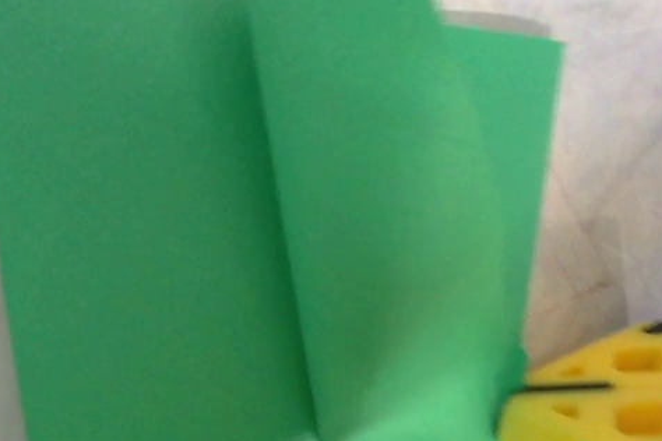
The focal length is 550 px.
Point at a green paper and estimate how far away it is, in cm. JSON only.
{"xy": [161, 277], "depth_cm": 8.0}
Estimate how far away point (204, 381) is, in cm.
8.7
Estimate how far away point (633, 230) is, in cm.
13.6
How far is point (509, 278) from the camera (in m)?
0.117
